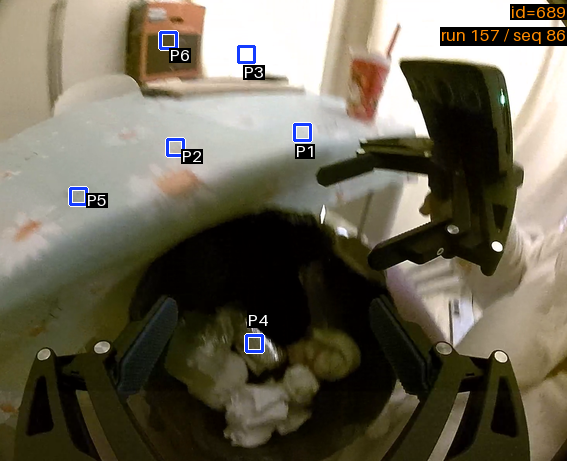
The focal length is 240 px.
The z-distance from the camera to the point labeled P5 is 10.4 cm.
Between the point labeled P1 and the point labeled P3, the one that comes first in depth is the point labeled P1.
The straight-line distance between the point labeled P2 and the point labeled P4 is 23.1 cm.
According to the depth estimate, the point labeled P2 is 16.9 cm from the camera.
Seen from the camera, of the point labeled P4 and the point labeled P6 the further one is the point labeled P6.
